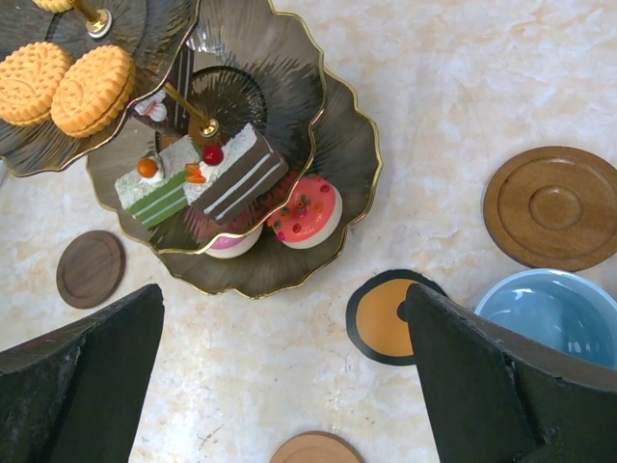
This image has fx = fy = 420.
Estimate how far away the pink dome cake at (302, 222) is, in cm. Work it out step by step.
Physical size ≈ 6.6 cm
Edge pixels: (285, 244), (332, 186)
Apparent size = √((332 − 285)² + (244 − 186)²) = 75 px
Depth = focal length × physical size ÷ apparent size = 420 × 6.6 ÷ 75 = 37.0 cm
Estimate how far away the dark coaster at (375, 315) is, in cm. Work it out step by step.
Physical size ≈ 8.4 cm
Edge pixels: (369, 358), (410, 271)
Apparent size = √((410 − 369)² + (358 − 271)²) = 96 px
Depth = focal length × physical size ÷ apparent size = 420 × 8.4 ÷ 96 = 36.8 cm
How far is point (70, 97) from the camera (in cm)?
19.4
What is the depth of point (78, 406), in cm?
8.8
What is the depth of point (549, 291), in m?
0.312
